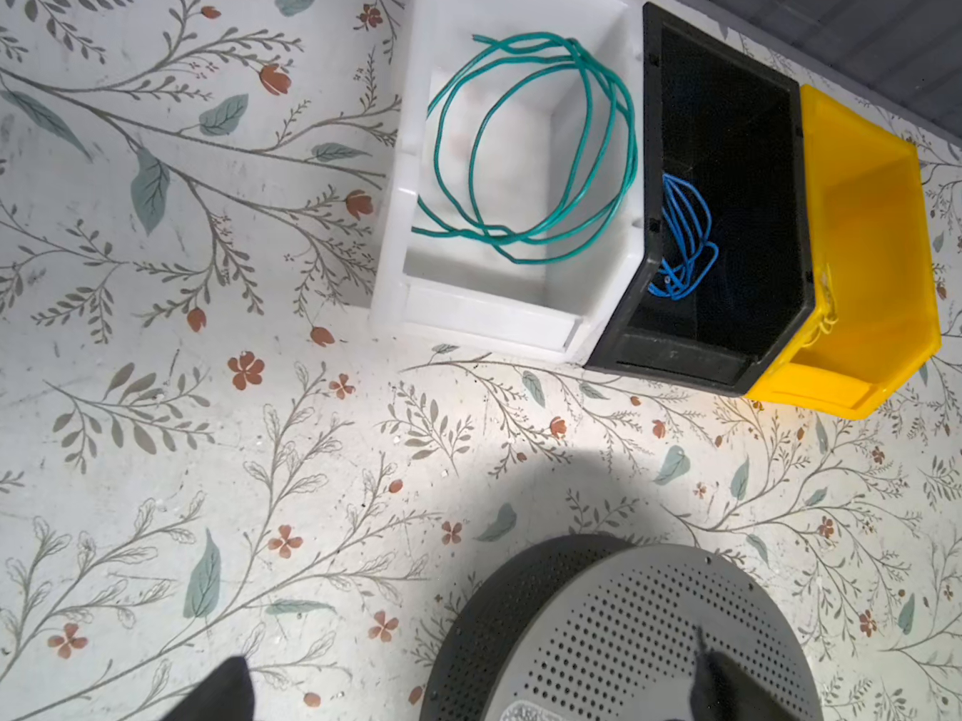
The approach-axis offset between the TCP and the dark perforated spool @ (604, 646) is 8.0 cm.
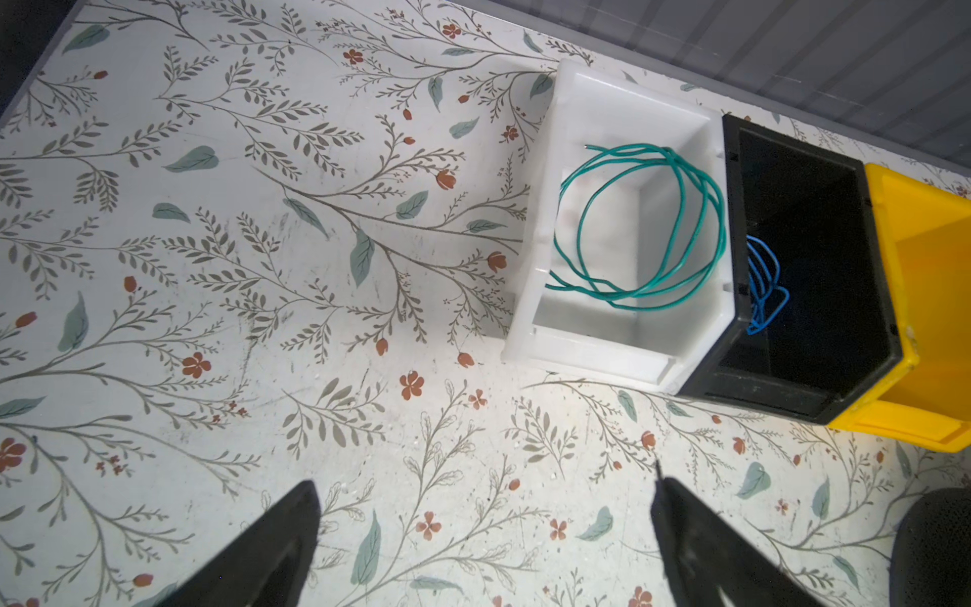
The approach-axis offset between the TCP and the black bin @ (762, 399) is 11.9 cm.
